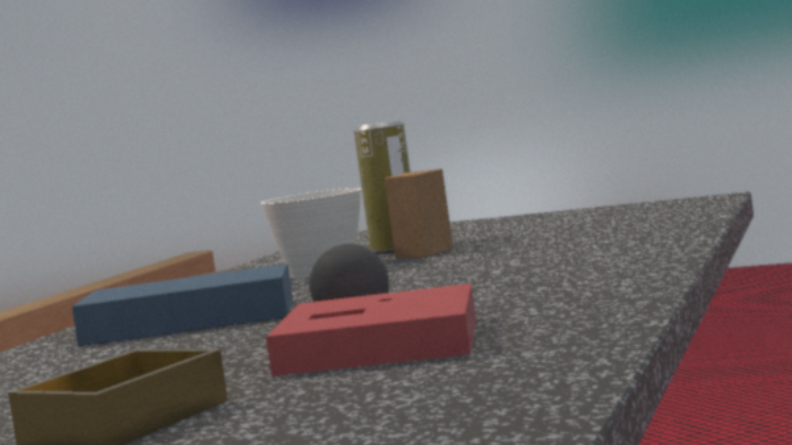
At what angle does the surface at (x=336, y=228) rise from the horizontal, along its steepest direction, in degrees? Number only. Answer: 77
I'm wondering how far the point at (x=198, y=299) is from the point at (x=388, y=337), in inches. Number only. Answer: 10.3
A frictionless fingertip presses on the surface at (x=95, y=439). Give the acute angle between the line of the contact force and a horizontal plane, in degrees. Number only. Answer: 0
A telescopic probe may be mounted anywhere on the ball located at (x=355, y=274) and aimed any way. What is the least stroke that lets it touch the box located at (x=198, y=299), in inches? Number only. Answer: 2.2
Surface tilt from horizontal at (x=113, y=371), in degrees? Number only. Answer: 90
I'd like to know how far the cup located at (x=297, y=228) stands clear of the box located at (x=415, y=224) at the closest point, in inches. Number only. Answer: 1.1
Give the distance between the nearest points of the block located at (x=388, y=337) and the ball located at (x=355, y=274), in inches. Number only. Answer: 0.3
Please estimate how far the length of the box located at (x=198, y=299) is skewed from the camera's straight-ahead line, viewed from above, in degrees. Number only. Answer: 89
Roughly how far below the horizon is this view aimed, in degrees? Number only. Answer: 5
